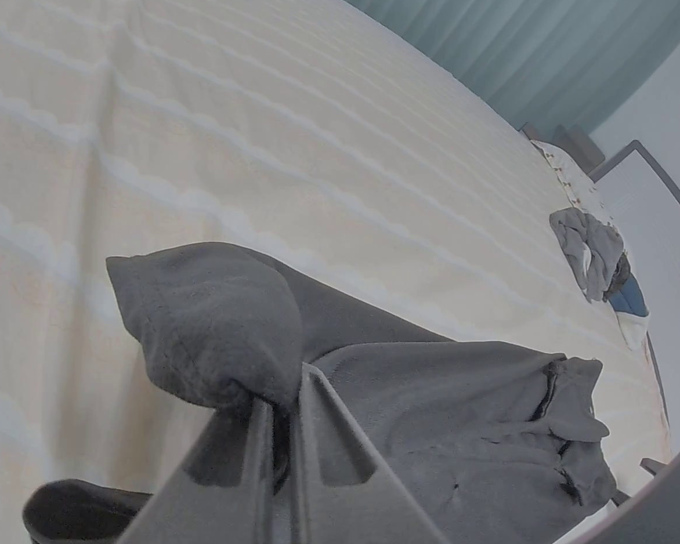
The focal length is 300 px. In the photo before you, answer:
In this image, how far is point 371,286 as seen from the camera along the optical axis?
232 mm

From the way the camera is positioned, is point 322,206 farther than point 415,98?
No

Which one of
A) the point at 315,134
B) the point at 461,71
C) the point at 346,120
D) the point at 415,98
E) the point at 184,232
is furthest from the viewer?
the point at 461,71

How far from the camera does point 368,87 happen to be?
430 mm

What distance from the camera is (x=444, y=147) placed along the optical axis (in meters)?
0.480

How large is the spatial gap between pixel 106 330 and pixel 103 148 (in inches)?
4.67

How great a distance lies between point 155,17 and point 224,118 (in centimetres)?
20.0

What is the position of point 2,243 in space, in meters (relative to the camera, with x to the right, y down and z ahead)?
(-0.161, -0.006, 0.089)

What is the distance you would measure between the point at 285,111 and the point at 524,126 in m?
1.816

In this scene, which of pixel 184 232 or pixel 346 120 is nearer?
pixel 184 232

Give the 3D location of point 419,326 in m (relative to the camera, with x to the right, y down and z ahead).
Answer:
(0.064, 0.044, 0.245)

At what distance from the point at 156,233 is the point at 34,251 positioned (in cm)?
6.7

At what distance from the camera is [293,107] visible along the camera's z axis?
0.284 metres

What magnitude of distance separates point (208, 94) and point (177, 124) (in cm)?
5.9

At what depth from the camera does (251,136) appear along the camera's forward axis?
0.741ft

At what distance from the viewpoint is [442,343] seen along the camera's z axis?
22.2 cm

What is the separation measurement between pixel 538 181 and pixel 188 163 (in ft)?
3.367

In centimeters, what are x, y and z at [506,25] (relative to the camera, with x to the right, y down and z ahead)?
(86.2, -110.3, 107.9)

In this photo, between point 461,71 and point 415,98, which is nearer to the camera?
point 415,98

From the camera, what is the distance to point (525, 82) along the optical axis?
1303 millimetres

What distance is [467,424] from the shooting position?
0.215m

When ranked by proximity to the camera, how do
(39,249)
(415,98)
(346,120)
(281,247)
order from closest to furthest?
(39,249) → (281,247) → (346,120) → (415,98)

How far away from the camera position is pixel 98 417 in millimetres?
94
